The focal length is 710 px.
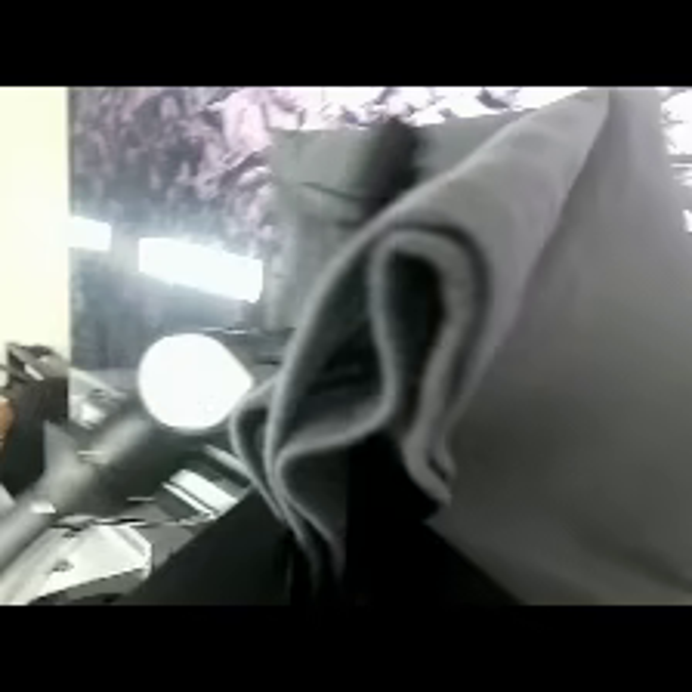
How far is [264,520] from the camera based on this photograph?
0.127 metres

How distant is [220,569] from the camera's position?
0.107 meters

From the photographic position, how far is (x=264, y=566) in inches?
4.29

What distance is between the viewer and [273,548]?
116 millimetres

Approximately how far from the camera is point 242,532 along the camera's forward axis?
0.121 m
